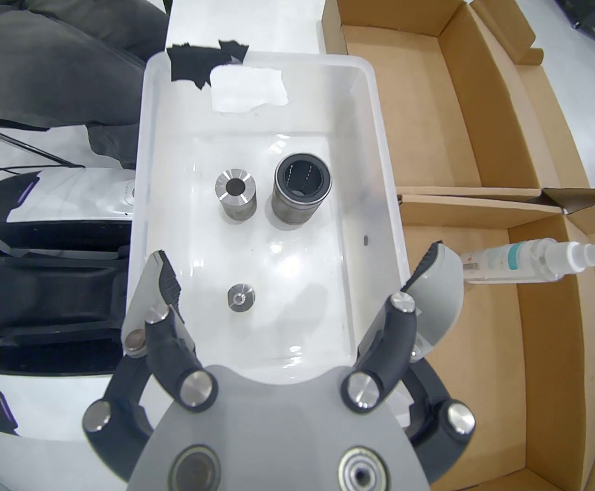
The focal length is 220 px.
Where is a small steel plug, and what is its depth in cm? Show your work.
Position in the image: (241, 298)
Edges: (241, 283), (241, 312)
Apparent size = 312 - 283 = 29 px
True size ~ 2.4 cm
Distance = focal length * true size / apparent size = 220 * 2.4 / 29 = 18.2 cm
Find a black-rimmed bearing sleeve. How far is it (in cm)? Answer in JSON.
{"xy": [300, 187], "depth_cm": 23.6}
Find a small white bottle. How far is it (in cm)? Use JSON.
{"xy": [525, 261], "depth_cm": 18.5}
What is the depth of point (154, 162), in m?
0.167
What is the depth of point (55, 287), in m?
0.458
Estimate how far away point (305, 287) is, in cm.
24.7
